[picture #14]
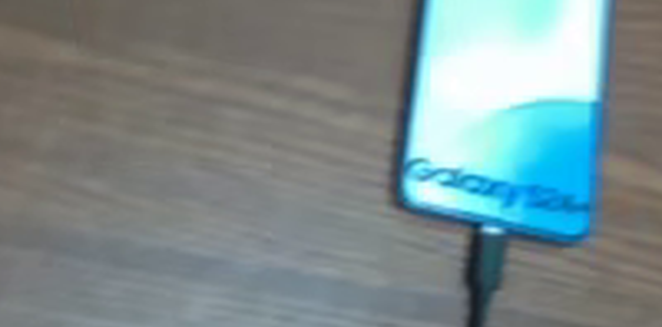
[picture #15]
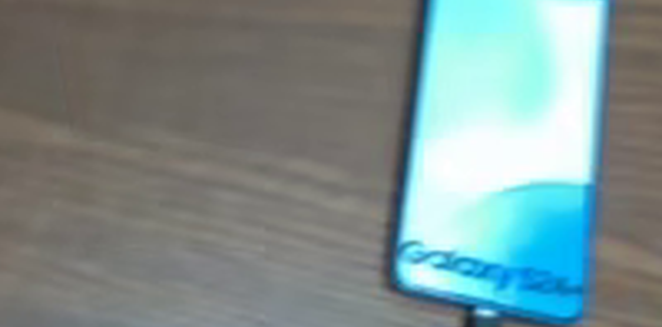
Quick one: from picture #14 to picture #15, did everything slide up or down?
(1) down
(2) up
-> 1
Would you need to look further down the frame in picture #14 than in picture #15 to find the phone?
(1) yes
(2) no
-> 2
